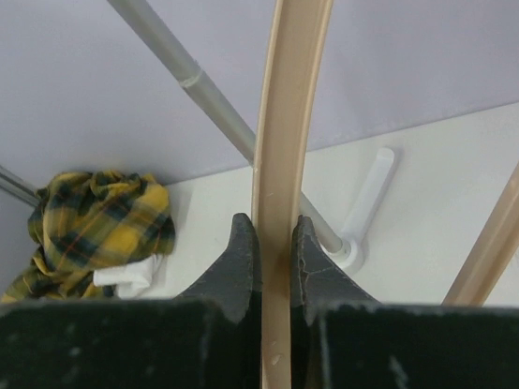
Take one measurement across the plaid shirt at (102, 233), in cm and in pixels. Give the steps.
Real size ≈ 24.9 cm
Edge pixels: (32, 237), (173, 230)
Size in pixels = √((173 − 32)² + (237 − 230)²) = 141 px
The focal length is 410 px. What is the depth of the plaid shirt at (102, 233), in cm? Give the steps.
Distance from the camera = focal length × real size ÷ size in pixels = 410 × 24.9 ÷ 141 = 72.4 cm
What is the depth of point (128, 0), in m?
0.261
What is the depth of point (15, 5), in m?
0.532
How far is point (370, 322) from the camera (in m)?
0.033
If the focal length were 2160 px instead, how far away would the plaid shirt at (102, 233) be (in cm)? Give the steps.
Distance from the camera = focal length × real size ÷ size in pixels = 2160 × 24.9 ÷ 141 = 381.4 cm
